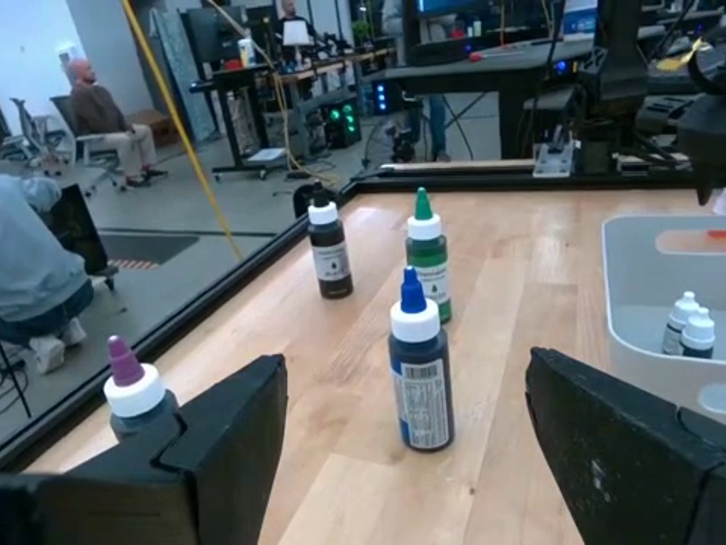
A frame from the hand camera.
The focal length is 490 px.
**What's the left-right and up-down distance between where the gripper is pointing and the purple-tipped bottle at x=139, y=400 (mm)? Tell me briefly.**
Go 123mm left and 89mm down.

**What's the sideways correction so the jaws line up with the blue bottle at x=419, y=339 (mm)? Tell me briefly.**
Around 24mm right.

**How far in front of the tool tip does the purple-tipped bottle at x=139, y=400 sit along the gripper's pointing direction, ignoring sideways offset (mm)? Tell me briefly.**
117mm or so.

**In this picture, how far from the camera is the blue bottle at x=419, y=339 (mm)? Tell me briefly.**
273mm.

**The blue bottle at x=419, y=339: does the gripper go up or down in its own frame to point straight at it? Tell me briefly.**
The gripper should go down.

